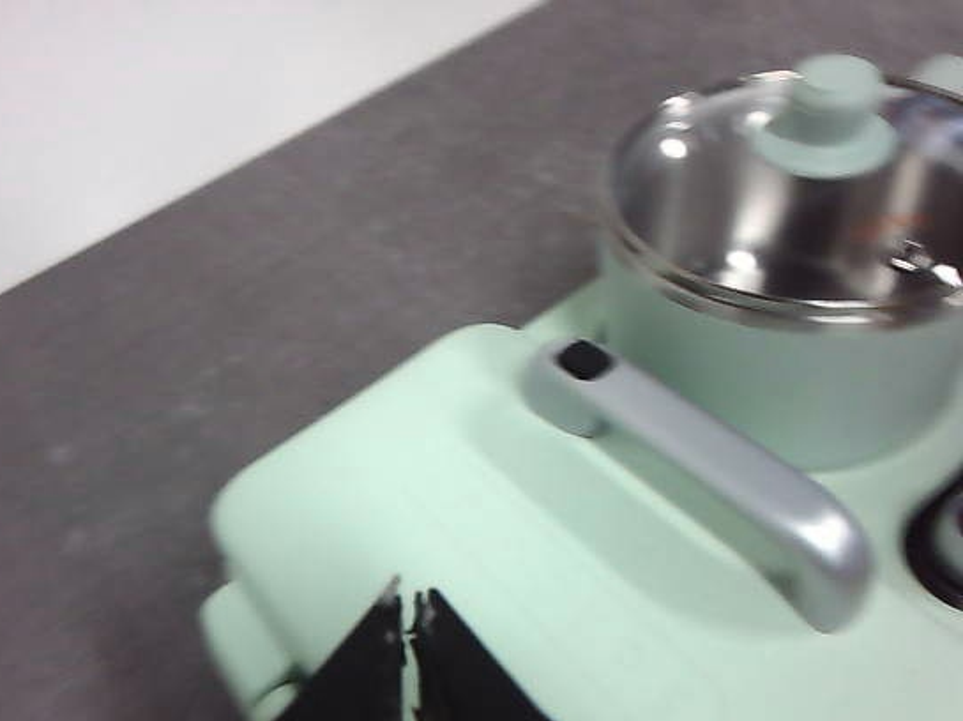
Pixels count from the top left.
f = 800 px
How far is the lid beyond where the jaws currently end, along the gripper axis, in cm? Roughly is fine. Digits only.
23
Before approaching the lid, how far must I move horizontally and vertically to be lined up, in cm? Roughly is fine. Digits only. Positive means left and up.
(-15, 4)
